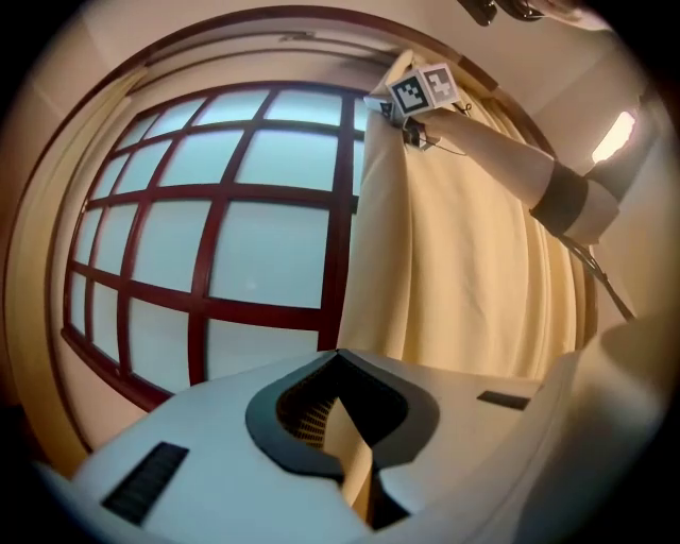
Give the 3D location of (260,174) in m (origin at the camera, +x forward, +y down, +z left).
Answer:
(0.331, -0.225, 0.187)

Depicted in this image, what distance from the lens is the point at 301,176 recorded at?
347mm

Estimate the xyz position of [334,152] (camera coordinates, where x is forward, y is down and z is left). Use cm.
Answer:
(37.4, -31.0, 1.2)

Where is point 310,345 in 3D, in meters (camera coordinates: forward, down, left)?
(0.296, 0.153, 0.055)

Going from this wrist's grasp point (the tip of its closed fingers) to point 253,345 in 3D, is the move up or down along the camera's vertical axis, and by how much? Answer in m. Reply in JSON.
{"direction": "down", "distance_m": 0.100}

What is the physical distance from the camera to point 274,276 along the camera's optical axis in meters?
0.30

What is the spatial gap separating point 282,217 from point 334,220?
0.11m

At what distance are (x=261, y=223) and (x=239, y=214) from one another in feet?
0.20

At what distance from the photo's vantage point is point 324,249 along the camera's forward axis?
12.99 inches

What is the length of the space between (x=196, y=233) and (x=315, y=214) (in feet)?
0.91

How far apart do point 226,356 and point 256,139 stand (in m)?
0.54

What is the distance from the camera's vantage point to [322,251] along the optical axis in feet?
1.08

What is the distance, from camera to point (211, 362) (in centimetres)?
25.3

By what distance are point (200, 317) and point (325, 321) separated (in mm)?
262

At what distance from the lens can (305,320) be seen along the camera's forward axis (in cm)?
29.9

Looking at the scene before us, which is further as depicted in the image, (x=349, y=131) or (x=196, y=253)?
(x=349, y=131)

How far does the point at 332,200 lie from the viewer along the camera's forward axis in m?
0.35

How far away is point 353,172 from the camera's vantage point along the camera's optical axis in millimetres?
371

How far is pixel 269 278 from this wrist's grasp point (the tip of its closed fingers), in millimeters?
243

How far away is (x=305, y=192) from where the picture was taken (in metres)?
0.34

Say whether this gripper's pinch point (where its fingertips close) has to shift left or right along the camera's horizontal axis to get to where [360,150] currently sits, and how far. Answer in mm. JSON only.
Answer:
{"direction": "right", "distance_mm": 54}

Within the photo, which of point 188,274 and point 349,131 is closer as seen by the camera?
point 188,274

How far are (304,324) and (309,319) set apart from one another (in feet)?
0.05

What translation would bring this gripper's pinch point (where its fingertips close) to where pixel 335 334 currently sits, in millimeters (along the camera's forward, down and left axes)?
(191, 76, 15)
